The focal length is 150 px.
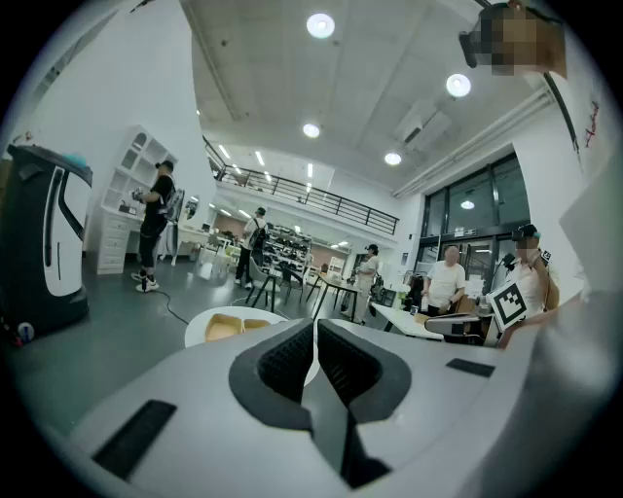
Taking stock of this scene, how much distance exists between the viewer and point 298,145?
5.392 meters

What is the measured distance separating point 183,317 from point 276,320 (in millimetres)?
1320

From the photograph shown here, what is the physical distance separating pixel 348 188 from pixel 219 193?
17.138 feet

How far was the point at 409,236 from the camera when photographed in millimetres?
4855

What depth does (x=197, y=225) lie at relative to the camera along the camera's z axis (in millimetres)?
3072

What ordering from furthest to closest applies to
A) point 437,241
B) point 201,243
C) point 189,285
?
point 437,241, point 201,243, point 189,285

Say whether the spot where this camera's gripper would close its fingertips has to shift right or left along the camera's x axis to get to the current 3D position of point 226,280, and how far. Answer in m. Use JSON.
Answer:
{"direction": "left", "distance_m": 1.849}

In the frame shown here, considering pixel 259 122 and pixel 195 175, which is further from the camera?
pixel 259 122

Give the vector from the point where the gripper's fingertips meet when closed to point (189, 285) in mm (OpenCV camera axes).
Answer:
(-1947, 562, 1756)

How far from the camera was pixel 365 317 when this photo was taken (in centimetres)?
329.5

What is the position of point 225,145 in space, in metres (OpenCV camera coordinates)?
(-4.683, -5.388, 6.250)

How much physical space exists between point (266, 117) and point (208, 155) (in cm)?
263.3

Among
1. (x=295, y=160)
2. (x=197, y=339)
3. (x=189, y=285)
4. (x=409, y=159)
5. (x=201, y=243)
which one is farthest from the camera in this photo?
(x=295, y=160)

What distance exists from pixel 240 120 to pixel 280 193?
148.79 inches

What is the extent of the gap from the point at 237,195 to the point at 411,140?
5.942 metres

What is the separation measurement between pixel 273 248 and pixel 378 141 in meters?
5.587

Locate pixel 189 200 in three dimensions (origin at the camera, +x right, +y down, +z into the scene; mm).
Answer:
(-2622, -964, 2504)

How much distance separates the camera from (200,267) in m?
2.839

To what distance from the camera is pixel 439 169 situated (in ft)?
11.122

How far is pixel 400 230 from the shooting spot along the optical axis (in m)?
5.504

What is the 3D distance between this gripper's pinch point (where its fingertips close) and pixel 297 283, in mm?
2957

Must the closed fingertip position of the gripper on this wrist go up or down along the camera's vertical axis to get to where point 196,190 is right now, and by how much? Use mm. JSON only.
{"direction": "up", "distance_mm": 1287}

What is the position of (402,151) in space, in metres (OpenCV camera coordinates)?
(3.282, -3.511, 4.383)

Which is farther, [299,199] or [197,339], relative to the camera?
[299,199]

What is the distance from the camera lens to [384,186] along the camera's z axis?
588.1 centimetres

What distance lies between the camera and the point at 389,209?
232.65 inches

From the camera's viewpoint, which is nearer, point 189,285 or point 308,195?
point 189,285
